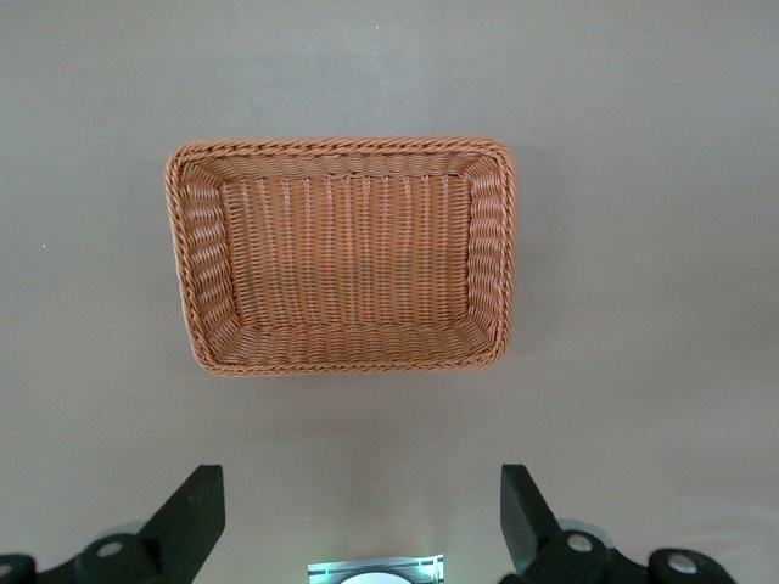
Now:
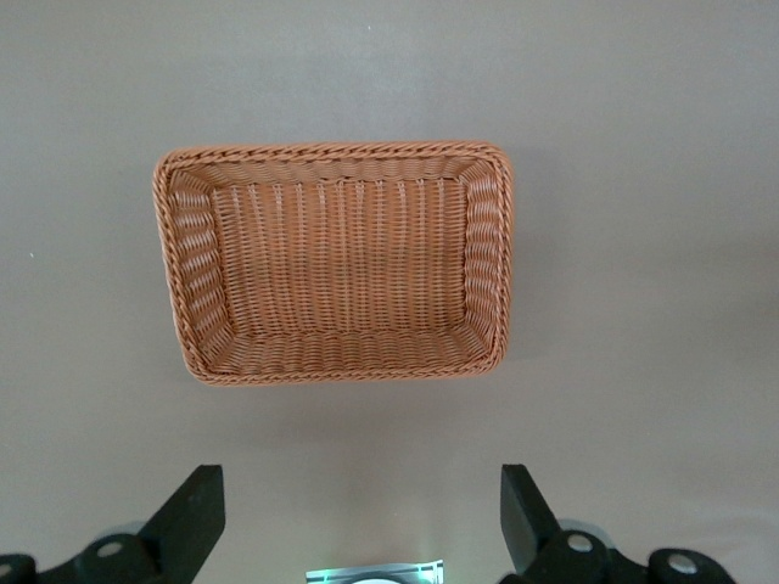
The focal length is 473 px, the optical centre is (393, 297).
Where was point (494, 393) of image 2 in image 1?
[496, 388]
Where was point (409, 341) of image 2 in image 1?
[413, 334]
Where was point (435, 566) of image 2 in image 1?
[435, 560]
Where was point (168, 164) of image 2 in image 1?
[180, 157]
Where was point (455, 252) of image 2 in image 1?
[459, 247]
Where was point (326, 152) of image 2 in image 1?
[334, 147]
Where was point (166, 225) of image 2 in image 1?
[177, 217]
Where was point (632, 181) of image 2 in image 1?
[633, 180]
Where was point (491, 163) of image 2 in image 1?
[494, 160]
